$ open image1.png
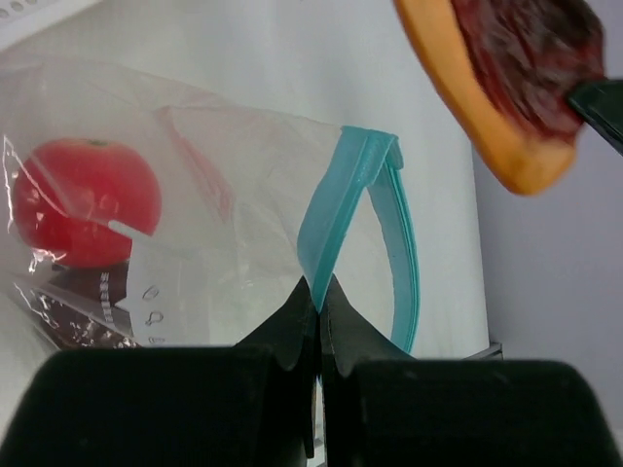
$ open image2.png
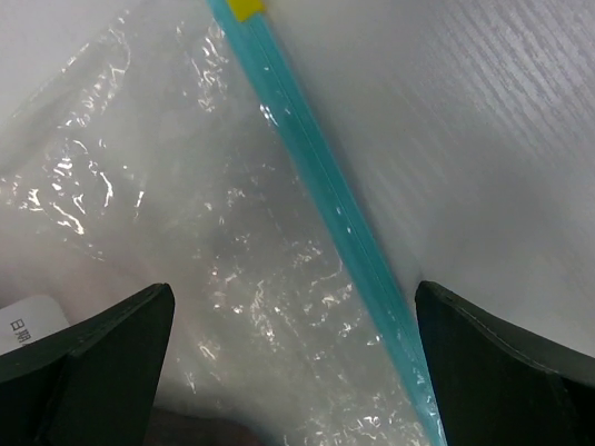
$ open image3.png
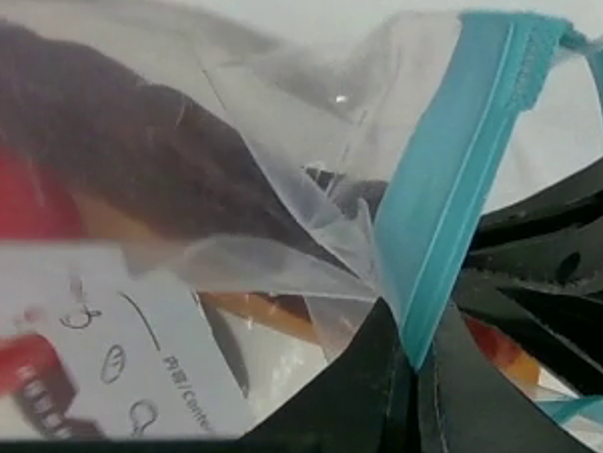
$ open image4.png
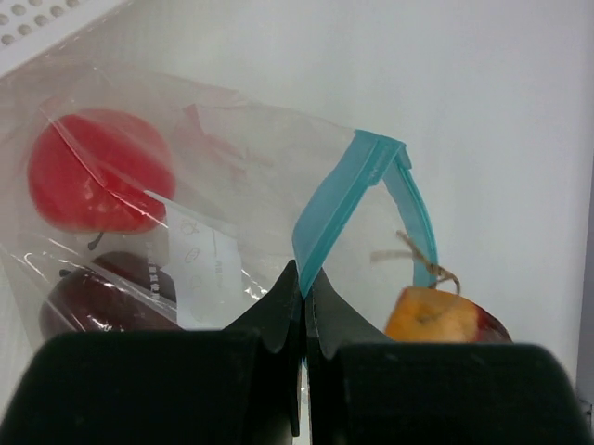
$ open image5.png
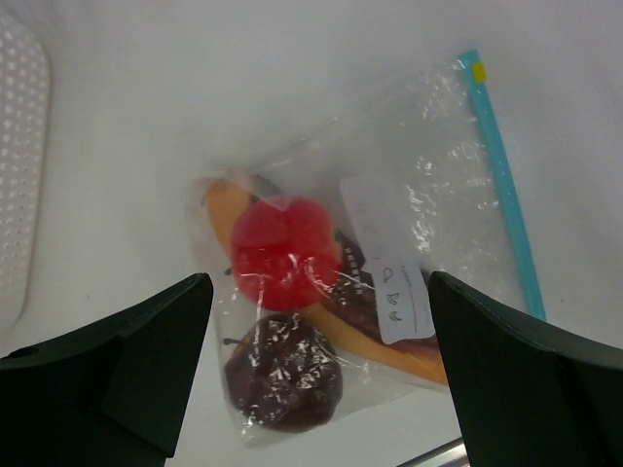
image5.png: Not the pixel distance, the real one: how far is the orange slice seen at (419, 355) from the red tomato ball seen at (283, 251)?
14.6 centimeters
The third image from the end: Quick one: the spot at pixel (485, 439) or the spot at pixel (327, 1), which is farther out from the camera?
Farther: the spot at pixel (327, 1)
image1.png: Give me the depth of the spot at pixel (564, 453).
Depth: 2.8 centimeters.
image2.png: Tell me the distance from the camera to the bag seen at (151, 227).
16.8 centimeters from the camera.
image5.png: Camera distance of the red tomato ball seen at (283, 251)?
23.3 centimeters from the camera.
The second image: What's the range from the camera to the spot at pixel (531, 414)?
Close to 7.6 centimeters.
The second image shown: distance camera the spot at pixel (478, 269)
I'd estimate 14.2 centimeters.
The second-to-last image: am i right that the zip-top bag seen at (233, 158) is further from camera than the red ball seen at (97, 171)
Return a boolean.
true
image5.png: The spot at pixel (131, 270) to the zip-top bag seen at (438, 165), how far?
Around 29.1 centimeters, point to point.
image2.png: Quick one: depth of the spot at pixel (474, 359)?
Roughly 10.1 centimeters from the viewpoint.
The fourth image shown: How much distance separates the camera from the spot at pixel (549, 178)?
53.3 centimeters or so.
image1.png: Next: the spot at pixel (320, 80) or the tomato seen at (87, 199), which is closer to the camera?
Going with the tomato seen at (87, 199).
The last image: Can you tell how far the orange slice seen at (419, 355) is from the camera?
Roughly 29.7 centimeters from the viewpoint.
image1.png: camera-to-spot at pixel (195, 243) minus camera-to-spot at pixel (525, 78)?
The spot at pixel (195, 243) is farther by 14.4 centimeters.
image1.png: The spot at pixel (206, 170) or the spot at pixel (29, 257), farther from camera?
The spot at pixel (206, 170) is the farther one.
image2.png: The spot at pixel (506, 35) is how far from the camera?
Roughly 12.3 centimeters from the viewpoint.
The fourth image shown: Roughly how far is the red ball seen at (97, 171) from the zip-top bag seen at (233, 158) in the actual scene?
About 10.6 centimeters apart.
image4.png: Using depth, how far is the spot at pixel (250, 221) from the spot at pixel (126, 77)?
That's roughly 14.6 centimeters.
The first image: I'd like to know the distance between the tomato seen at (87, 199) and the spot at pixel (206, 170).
It comes to 12.5 centimeters.
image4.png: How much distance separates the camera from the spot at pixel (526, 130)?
Somewhere near 50.0 centimeters.
